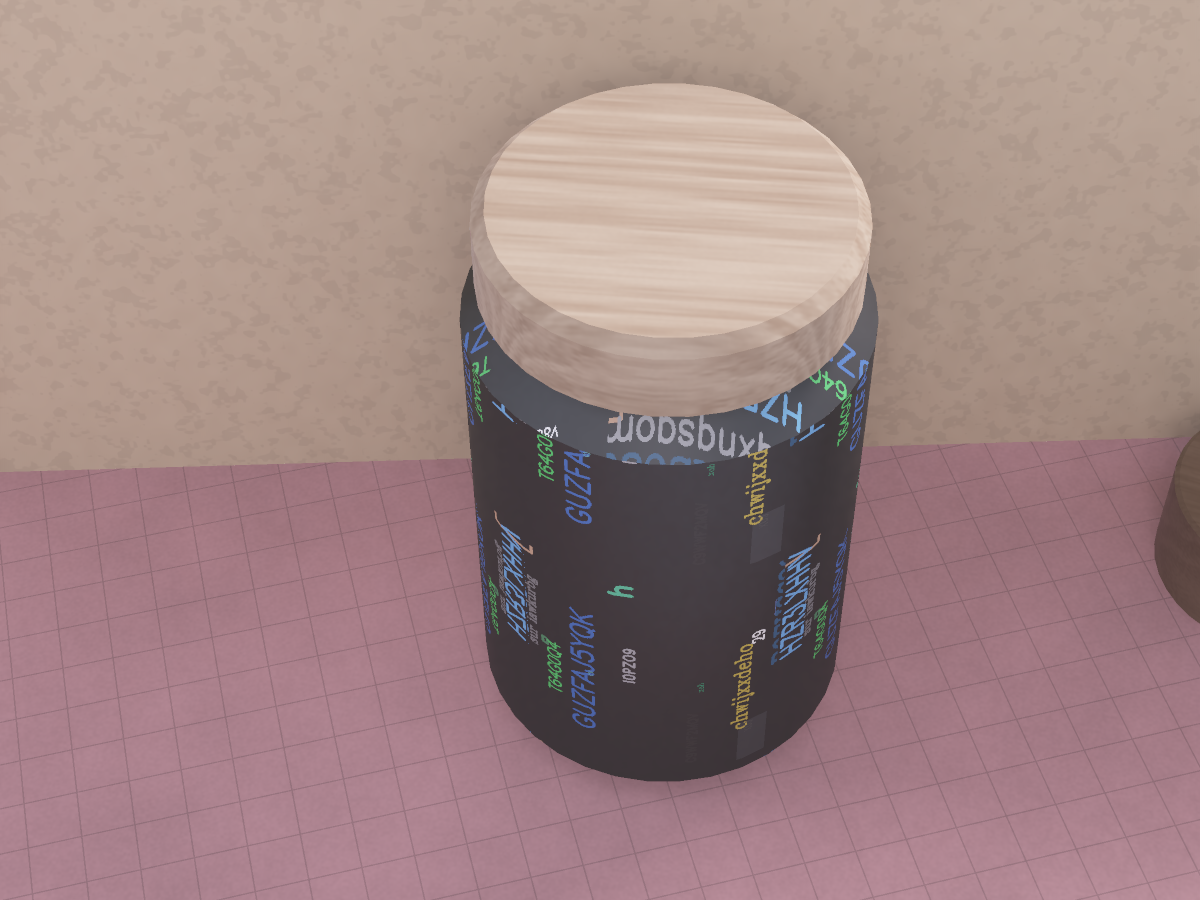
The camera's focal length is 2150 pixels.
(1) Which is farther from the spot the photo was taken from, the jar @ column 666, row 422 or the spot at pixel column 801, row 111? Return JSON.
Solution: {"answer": "spot at pixel column 801, row 111"}
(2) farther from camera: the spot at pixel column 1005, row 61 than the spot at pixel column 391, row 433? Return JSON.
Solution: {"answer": false}
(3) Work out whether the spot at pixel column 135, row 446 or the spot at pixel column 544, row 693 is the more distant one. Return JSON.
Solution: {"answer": "spot at pixel column 135, row 446"}
